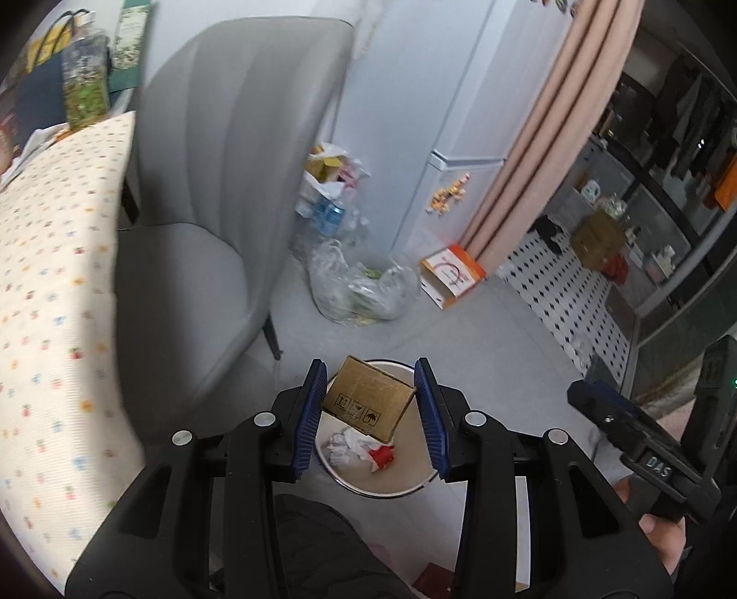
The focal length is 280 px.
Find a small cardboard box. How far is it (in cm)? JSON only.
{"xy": [367, 398], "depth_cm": 10.9}
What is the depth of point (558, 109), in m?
0.676
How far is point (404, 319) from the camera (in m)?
1.089
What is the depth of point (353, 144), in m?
0.962
